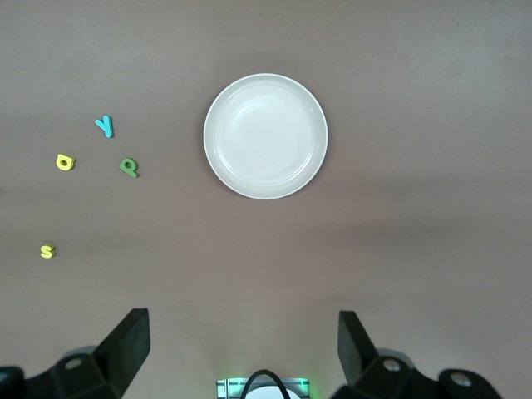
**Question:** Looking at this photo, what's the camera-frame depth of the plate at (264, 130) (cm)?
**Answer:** approx. 52.8 centimetres

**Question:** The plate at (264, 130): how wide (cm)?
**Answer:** approx. 19.7 centimetres

